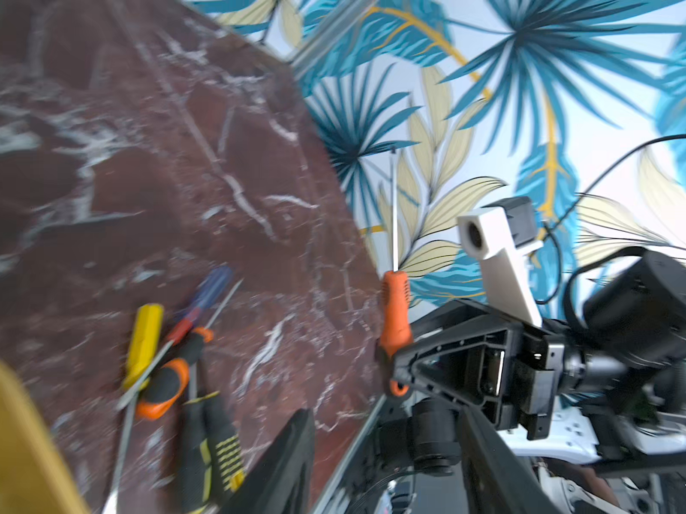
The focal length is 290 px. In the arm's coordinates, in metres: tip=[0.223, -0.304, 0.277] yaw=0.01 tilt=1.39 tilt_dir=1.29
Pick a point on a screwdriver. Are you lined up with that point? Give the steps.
Screwdriver: pixel (151, 313)
Where the gripper would land if lowered vertically: (66, 488)
Gap right in the picture ≈ -0.016 m (measured parallel to the ground, though from here the point appears right of the landing spot)
Gap up in the picture ≈ 0.120 m
Picture right, in the arm's axes = (cos(yaw), sin(yaw)) = (cos(0.01), sin(0.01)) = (1.000, 0.010)
Picture up, in the arm's axes = (-sin(yaw), cos(yaw)) = (-0.010, 1.000)
Move = gap right * picture right + gap up * picture up = -0.016 * (1.000, 0.010) + 0.120 * (-0.010, 1.000) = (-0.017, 0.120) m
New position = tip + move = (0.223, -0.304) + (-0.017, 0.120) = (0.206, -0.184) m
Length of the move = sqrt((-0.017)^2 + 0.120^2) = 0.121 m
Lined up (within 0.02 m)? 0.121 >= 0.02, so no
